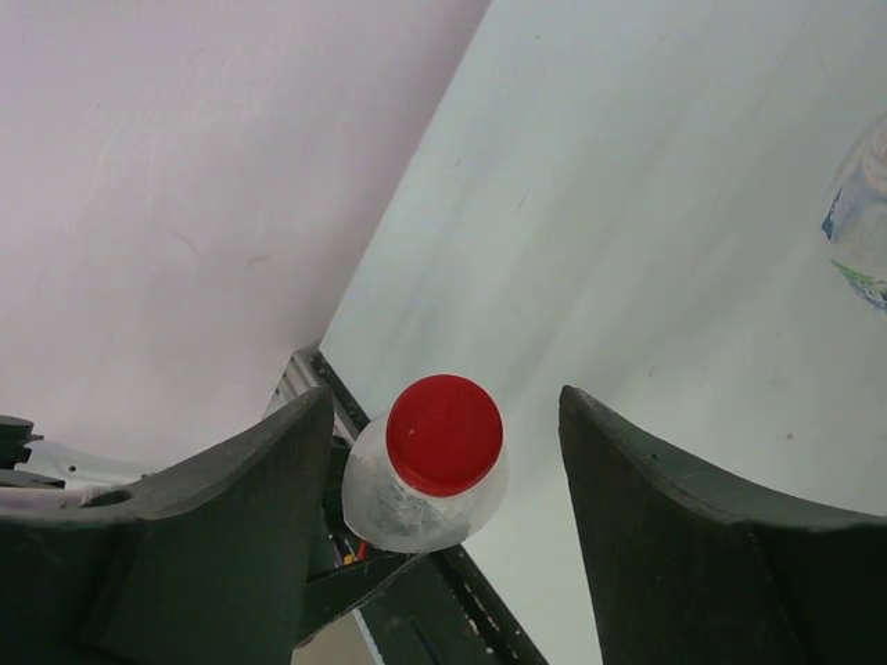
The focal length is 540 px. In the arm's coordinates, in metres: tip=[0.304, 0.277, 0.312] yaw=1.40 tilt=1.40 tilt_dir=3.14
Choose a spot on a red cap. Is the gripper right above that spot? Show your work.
Red cap: pixel (444, 435)
Going straight down, the gripper lands at: (451, 399)
Offset right in the image ≈ -0.004 m
Offset up in the image ≈ -0.010 m
Image right, in the arm's axes = (cos(yaw), sin(yaw)) = (cos(1.40), sin(1.40)) = (0.170, 0.985)
Image up, in the arm's axes = (-sin(yaw), cos(yaw)) = (-0.985, 0.170)
Move = offset right × image right + offset up × image up = -0.004 × (0.170, 0.985) + (-0.010) × (-0.985, 0.170) = (0.009, -0.006) m
Target = tip + move = (0.304, 0.277) + (0.009, -0.006) = (0.313, 0.271) m
Distance to move = √(0.009² + (-0.006)²) = 0.011 m
Lined up (within 0.02 m)? 0.011 < 0.02, so yes
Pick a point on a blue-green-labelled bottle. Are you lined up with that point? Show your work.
Blue-green-labelled bottle: pixel (862, 208)
Going straight down, the gripper lands at: (451, 399)
Offset right in the image ≈ 0.093 m
Offset up in the image ≈ 0.108 m
Image right, in the arm's axes = (cos(yaw), sin(yaw)) = (cos(1.40), sin(1.40)) = (0.170, 0.985)
Image up, in the arm's axes = (-sin(yaw), cos(yaw)) = (-0.985, 0.170)
Move = offset right × image right + offset up × image up = 0.093 × (0.170, 0.985) + 0.108 × (-0.985, 0.170) = (-0.091, 0.110) m
Target = tip + move = (0.304, 0.277) + (-0.091, 0.110) = (0.213, 0.387) m
Distance to move = √((-0.091)² + 0.110²) = 0.143 m
Lined up (within 0.02 m)? 0.143 ≥ 0.02, so no
